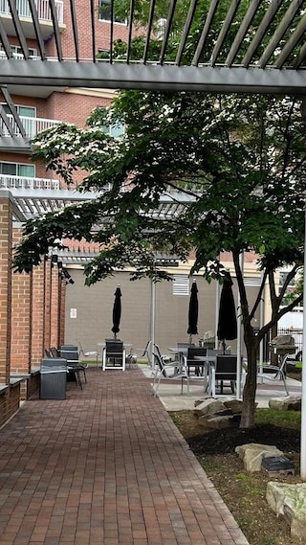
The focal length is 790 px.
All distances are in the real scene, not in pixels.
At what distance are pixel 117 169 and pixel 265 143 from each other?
2527 mm

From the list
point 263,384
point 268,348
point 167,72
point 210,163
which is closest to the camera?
point 167,72

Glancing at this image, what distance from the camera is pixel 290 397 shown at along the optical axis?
46.2 feet

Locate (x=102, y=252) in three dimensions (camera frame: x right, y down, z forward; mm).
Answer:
(-704, -277, 11071)

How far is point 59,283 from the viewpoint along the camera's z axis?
2298 centimetres

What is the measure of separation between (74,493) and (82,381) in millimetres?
12014

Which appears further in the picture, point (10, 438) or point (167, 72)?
point (10, 438)

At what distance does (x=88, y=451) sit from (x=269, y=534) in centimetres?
381

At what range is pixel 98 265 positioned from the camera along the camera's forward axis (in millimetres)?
11082

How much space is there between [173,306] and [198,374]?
11.9 metres

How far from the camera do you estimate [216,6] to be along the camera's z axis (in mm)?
5772

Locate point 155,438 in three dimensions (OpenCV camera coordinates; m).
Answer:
(0.03, 2.16, 10.15)

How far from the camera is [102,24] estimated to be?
29.3 m

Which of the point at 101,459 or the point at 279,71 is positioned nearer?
the point at 279,71

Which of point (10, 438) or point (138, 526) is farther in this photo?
point (10, 438)

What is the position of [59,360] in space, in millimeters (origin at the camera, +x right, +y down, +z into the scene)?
(-1842, 1741, 15452)

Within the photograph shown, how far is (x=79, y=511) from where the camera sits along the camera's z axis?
6181 millimetres

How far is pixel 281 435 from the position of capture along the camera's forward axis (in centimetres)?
951

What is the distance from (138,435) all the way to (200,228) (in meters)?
3.65

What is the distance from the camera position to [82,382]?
61.0ft

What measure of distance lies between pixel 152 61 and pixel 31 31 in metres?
23.7

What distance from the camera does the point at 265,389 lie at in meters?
17.1

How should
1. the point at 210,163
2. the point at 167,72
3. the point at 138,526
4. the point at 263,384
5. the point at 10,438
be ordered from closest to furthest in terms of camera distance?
the point at 138,526 → the point at 167,72 → the point at 210,163 → the point at 10,438 → the point at 263,384
